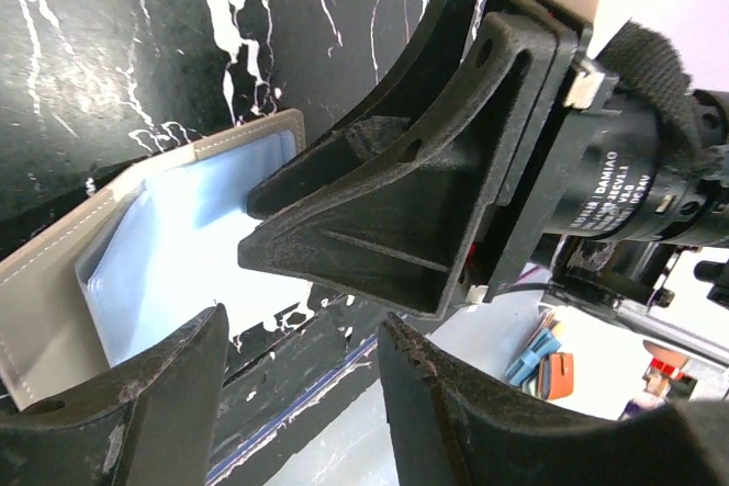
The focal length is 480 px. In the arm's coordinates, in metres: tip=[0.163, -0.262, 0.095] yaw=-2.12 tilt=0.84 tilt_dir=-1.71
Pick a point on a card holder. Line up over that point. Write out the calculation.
Card holder: pixel (25, 307)
Going straight down, the gripper lands at: (168, 229)
Offset right in the image ≈ -0.057 m
Offset up in the image ≈ -0.010 m
Image right, in the arm's axes = (cos(yaw), sin(yaw)) = (cos(-2.12), sin(-2.12)) = (-0.522, -0.853)
Image up, in the arm's axes = (-sin(yaw), cos(yaw)) = (0.853, -0.522)
Move = offset right * image right + offset up * image up = -0.057 * (-0.522, -0.853) + (-0.010) * (0.853, -0.522) = (0.021, 0.054) m
New position = tip + move = (0.163, -0.262) + (0.021, 0.054) = (0.184, -0.208) m
Length of the move = sqrt(0.021^2 + 0.054^2) = 0.058 m
Lined up before moving (within 0.02 m)? 0.058 >= 0.02, so no
